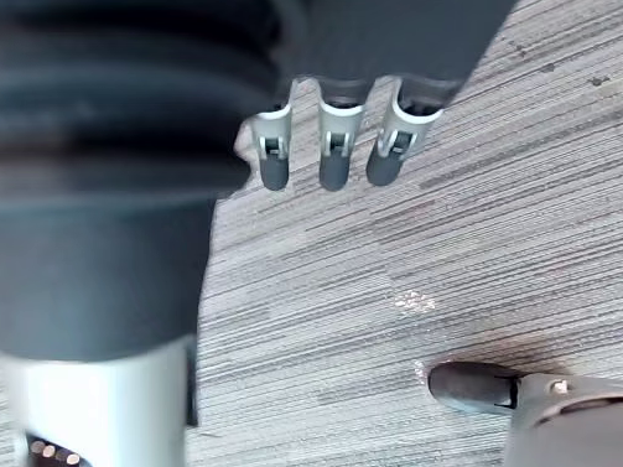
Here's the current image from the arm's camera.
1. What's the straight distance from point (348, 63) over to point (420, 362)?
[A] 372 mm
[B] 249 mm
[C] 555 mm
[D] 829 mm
[C]
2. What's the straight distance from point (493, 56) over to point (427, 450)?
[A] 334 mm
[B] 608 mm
[B]
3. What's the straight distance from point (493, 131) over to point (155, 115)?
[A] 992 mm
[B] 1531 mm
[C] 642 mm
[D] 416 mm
[C]
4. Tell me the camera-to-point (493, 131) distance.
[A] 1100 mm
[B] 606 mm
[B]
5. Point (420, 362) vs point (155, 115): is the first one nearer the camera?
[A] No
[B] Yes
[A]
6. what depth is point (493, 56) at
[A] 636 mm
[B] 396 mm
[A]
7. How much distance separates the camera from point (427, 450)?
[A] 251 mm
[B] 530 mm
[B]
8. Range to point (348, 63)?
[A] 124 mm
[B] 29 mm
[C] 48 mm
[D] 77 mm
[D]
